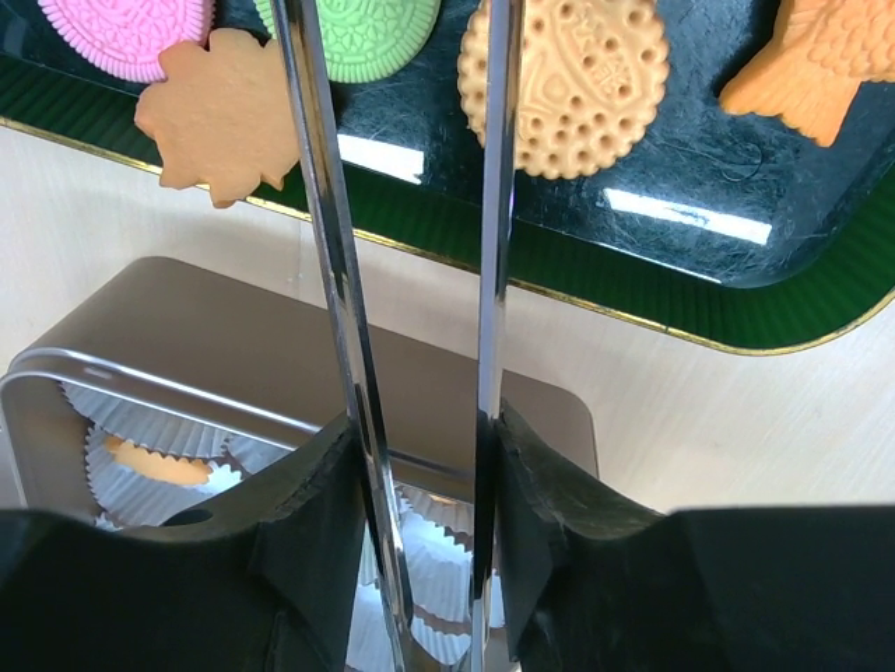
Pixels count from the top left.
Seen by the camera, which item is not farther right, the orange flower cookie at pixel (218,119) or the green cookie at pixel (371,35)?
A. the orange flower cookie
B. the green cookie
A
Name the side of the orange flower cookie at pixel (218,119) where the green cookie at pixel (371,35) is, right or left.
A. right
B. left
A
